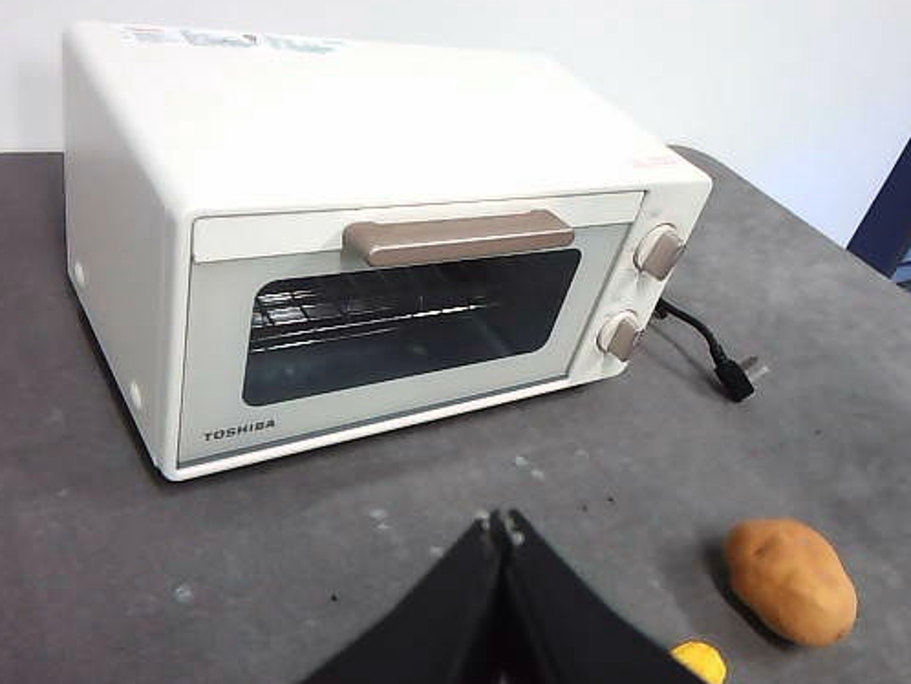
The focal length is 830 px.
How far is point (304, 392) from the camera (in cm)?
49.0
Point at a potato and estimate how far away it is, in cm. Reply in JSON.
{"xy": [789, 575], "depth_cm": 51.3}
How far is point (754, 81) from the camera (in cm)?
129.6
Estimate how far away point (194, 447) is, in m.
0.464
